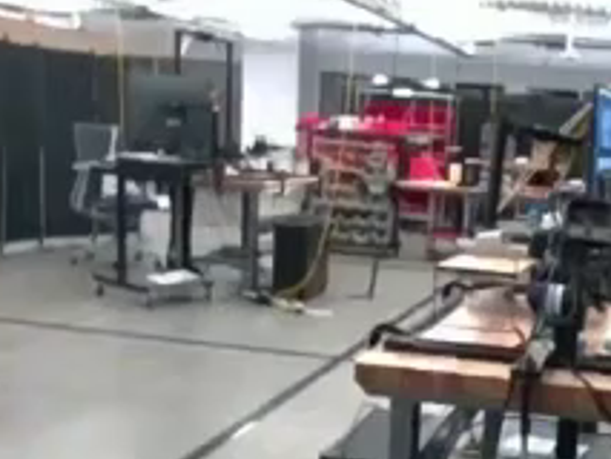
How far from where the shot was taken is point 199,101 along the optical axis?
607.4 centimetres

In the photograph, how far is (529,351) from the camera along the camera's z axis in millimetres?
1955

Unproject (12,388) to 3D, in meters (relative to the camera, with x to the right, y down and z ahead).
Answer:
(-1.284, 0.739, 4.629)

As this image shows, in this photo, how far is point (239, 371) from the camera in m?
4.96

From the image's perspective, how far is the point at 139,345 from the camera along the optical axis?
214.12 inches

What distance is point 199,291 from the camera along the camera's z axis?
6.60m

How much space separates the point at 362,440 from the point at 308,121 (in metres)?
3.69

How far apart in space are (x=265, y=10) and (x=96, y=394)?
2.49 meters

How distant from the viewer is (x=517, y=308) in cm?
235.8

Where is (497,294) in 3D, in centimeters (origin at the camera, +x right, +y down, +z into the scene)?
(51.5, 16.9, 248.7)

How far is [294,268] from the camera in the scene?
6463 millimetres

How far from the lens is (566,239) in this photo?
1.92 m

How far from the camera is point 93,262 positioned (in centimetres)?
665.9

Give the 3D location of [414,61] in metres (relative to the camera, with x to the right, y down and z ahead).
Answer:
(0.675, -1.012, 5.805)
